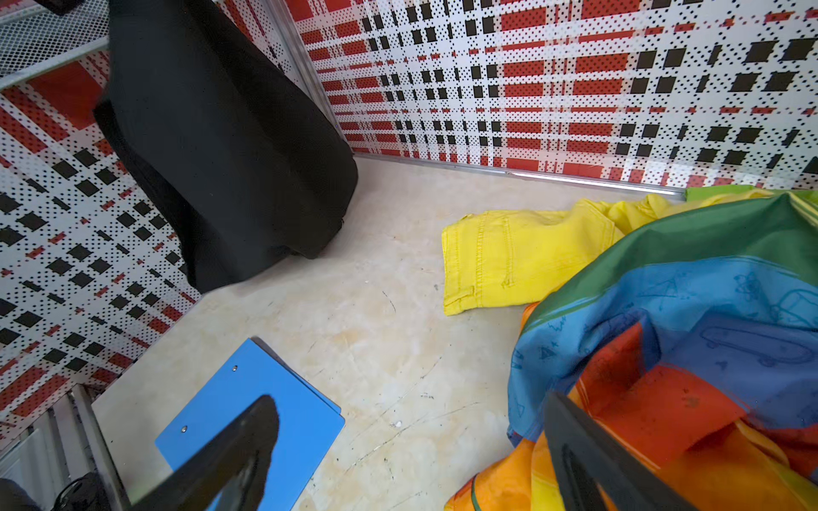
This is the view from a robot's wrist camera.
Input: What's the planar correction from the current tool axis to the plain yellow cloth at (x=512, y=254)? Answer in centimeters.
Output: In gripper coordinates, pointing the fingers straight at the plain yellow cloth at (x=512, y=254) calls for a shift of 13.7 centimeters right and 8.9 centimeters down.
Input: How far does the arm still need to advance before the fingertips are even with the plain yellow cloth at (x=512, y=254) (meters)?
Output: Still 0.274 meters.
